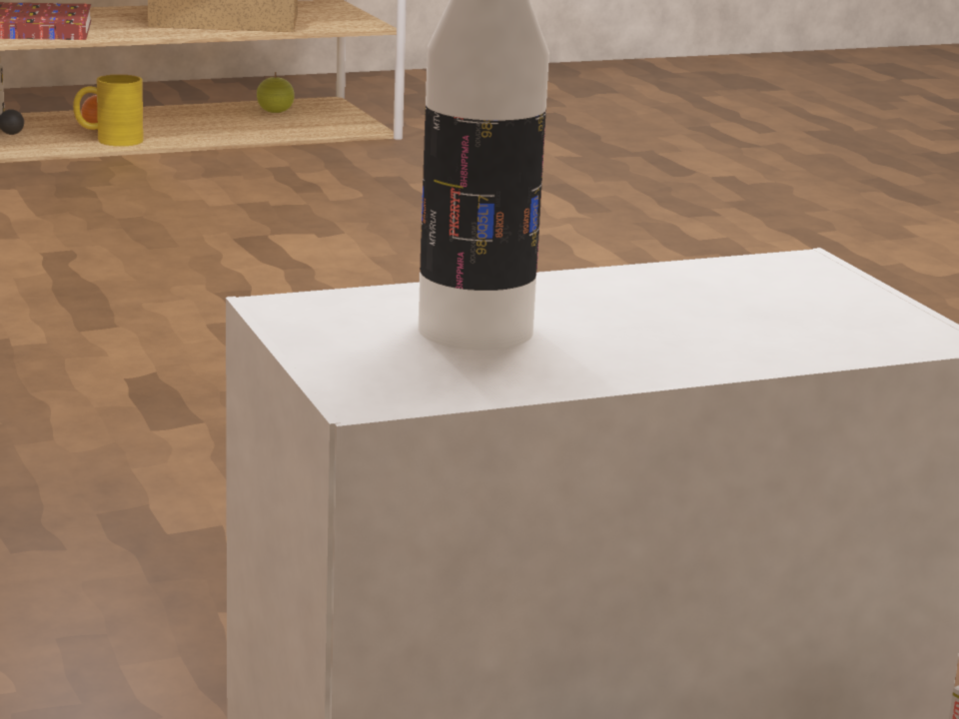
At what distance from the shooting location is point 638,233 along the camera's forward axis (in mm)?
2686

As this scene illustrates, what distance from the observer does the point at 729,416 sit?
1.202 meters

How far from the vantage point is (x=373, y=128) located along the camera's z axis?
10.377 feet

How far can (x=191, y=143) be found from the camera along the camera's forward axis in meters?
3.020

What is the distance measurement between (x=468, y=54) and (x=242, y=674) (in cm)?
47.9

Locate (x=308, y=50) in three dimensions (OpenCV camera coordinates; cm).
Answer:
(-31.6, -56.9, 354.4)

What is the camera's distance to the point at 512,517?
116.7 cm

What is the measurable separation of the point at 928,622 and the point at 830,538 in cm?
11.6

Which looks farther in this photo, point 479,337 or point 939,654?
point 939,654

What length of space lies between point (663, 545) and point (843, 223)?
1644 mm

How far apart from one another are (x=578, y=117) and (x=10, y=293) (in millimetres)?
1286

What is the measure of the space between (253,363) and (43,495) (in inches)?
24.32

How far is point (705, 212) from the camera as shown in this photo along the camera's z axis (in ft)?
9.191

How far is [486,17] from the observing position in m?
1.165

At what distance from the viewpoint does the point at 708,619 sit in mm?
1251

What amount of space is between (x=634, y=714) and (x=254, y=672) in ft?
0.875

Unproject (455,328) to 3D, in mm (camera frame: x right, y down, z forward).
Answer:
(-16, -20, 1226)

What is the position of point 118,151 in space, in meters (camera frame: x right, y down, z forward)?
(-0.555, -0.320, 2.955)

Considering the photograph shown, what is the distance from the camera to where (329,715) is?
1171 mm

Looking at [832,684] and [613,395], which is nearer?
[613,395]

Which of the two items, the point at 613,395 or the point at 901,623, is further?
the point at 901,623
